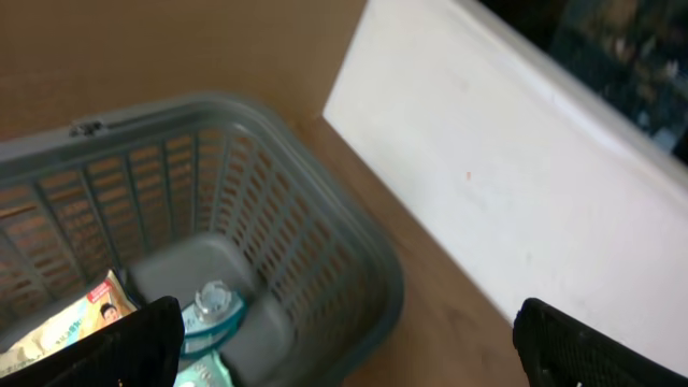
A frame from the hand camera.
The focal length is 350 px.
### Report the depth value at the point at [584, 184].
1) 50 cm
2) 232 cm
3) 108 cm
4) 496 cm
1

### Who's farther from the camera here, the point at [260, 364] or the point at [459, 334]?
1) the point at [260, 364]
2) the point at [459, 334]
2

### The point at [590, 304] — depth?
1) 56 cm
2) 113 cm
1

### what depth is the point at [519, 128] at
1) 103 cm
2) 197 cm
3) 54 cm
3

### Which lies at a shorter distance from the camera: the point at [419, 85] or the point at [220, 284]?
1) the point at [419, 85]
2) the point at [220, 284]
2

